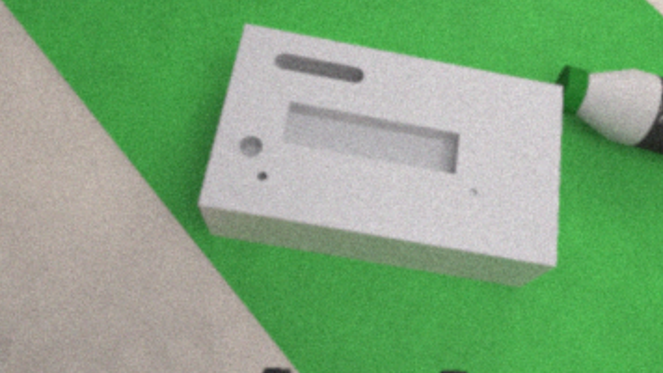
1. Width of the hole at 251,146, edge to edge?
12 mm
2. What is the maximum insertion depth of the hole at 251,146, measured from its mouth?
13 mm
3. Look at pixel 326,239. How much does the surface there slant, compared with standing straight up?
0°
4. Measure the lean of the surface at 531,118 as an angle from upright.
90°
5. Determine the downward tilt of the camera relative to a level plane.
69°
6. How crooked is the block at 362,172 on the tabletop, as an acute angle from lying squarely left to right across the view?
10°
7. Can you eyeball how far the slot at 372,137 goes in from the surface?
13 mm
